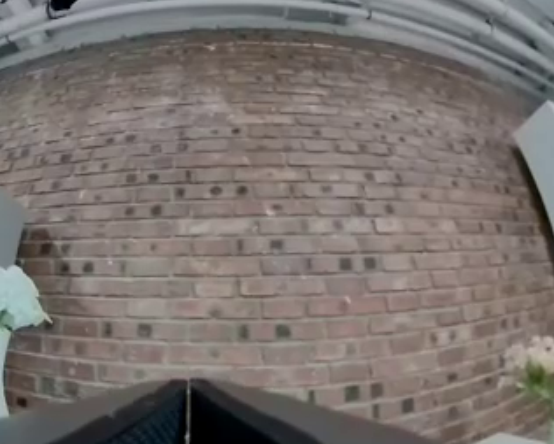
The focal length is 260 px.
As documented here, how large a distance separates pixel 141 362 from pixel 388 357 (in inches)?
26.32

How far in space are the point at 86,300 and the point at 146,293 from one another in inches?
6.99

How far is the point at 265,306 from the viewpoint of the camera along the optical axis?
27.05 inches

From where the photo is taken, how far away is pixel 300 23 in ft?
4.274

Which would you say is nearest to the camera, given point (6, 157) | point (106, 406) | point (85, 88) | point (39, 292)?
point (106, 406)

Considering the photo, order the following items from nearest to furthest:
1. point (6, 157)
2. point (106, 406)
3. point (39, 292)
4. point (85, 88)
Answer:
point (106, 406), point (39, 292), point (6, 157), point (85, 88)

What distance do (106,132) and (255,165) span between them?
1.828 feet

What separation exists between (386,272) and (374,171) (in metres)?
0.351

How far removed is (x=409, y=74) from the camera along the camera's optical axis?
128.4 cm

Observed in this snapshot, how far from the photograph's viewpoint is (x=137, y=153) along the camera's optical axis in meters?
0.793

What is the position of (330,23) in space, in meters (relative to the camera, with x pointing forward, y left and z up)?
(1.353, -0.352, 1.080)

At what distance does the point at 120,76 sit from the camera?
0.939m

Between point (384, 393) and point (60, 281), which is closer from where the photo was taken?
point (60, 281)

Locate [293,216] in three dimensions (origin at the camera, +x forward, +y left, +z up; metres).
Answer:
(0.810, -0.050, 0.016)

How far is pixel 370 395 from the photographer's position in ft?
2.137

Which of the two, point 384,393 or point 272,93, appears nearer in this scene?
point 384,393

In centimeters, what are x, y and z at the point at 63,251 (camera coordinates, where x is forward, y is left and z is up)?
(61.1, 61.9, -8.2)

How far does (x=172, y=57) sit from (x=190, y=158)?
603 mm

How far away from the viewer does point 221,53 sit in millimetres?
1087

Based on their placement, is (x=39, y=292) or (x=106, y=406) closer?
(x=106, y=406)

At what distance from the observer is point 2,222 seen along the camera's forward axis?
45.8cm

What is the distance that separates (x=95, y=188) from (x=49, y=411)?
0.852 metres

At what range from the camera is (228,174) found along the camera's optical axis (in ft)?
2.705
